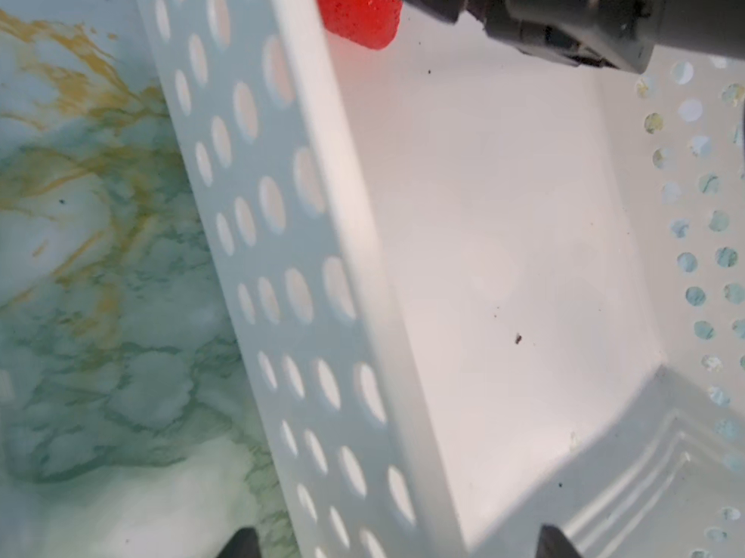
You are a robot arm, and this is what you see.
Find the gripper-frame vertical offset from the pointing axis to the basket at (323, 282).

up 51mm

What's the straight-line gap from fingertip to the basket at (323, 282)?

52mm

